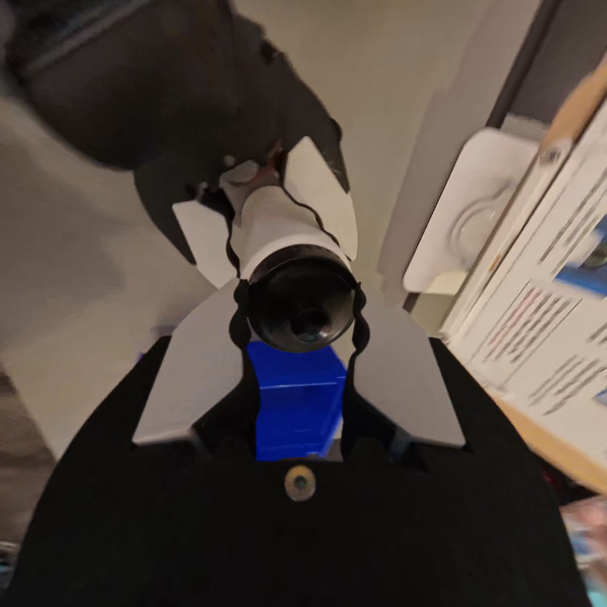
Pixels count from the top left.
Quick one: pixel (183,215) or pixel (138,397), which is farther out from the camera?
1. pixel (183,215)
2. pixel (138,397)
1.
Along the camera's optical axis, how much farther is pixel (560,475) than pixel (240,41)?
1. 89.4 cm
2. 180.8 cm
2.
From where this photo was taken, how far away is pixel (563,289)?
1. 48.5 cm
2. 23.7 cm
2.
